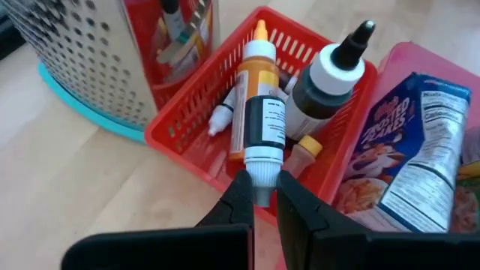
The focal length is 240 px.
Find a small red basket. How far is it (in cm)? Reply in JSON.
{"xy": [175, 134], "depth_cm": 17.7}
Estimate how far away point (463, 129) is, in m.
0.149
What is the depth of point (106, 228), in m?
0.174
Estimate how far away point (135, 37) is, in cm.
11.7
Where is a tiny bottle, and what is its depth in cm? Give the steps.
Location: (305, 150)
Opposite edges: (292, 150), (312, 163)
Size in the image = √((312 − 292)² + (163 − 150)²) = 24 px
Real size ≈ 1.7 cm
Distance from the camera = focal length × real size ÷ size in the image = 240 × 1.7 ÷ 24 = 17.0 cm
